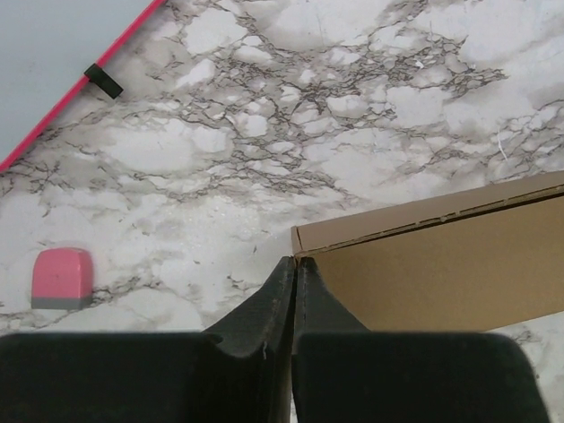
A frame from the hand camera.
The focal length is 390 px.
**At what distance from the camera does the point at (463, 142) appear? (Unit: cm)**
The depth is 37.0cm.

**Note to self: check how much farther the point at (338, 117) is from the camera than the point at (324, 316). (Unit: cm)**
Close to 28.6cm.

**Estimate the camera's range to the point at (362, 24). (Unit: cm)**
Close to 37.3cm.

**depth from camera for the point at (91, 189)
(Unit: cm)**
Approximately 37.5cm.

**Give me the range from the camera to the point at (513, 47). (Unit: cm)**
Depth: 37.1cm.

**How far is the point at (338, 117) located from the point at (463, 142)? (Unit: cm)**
About 12.7cm.

